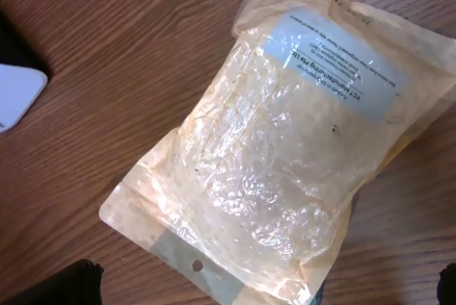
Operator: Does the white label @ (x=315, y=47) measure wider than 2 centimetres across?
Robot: yes
